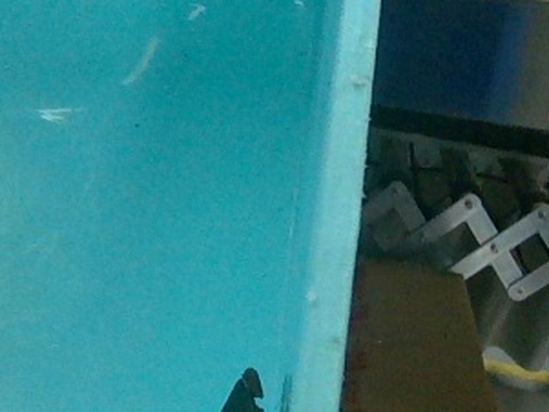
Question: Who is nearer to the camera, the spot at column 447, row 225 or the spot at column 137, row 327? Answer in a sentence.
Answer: The nearer to the camera, of the spot at column 447, row 225 and the spot at column 137, row 327, is the spot at column 137, row 327.

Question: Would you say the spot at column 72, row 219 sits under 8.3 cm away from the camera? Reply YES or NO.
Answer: NO

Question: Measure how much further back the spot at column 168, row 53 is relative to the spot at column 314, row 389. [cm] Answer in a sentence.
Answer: The spot at column 168, row 53 is farther from the camera than the spot at column 314, row 389 by 11.4 cm.

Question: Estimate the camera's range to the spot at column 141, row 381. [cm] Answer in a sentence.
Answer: The camera depth at the spot at column 141, row 381 is 15.7 cm.

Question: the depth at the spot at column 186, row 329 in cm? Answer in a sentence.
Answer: The camera's distance to the spot at column 186, row 329 comes out to 16.2 cm.

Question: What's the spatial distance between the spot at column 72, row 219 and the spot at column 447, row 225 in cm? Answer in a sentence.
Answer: The segment joining the spot at column 72, row 219 and the spot at column 447, row 225 has a length of 108.0 cm.

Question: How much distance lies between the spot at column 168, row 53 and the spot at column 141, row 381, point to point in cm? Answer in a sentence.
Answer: The straight-line distance between the spot at column 168, row 53 and the spot at column 141, row 381 is 8.3 cm.

